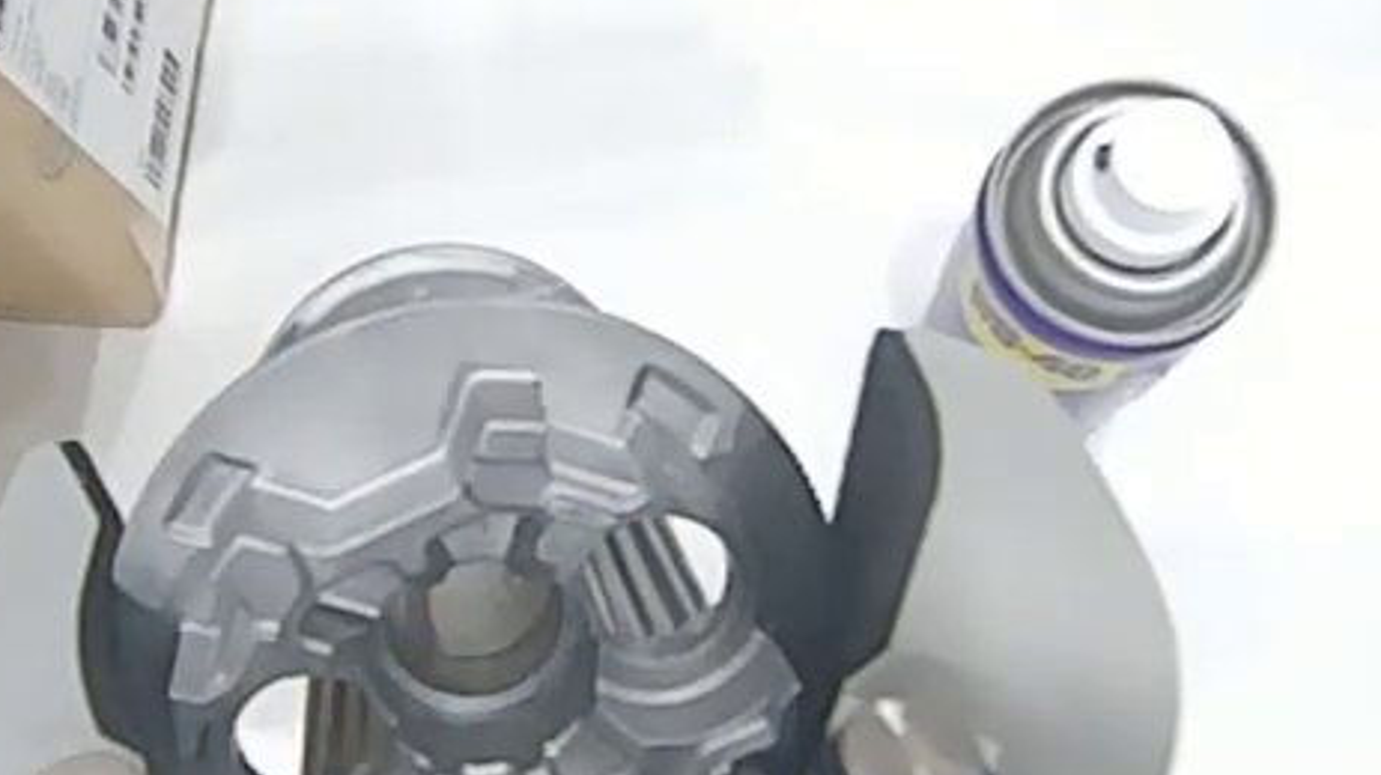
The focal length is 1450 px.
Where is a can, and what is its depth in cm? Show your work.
Position in the image: (1128, 213)
Edge pixels: (992, 166), (1233, 309)
Span in the image = sqrt((1233 - 992)^2 + (309 - 166)^2) = 280 px
Real span: about 4.3 cm
Distance from the camera = focal length * real span / span in the image = 1450 * 4.3 / 280 = 22.3 cm
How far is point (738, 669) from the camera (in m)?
0.105
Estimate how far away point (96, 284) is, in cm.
32.7
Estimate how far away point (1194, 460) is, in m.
0.302
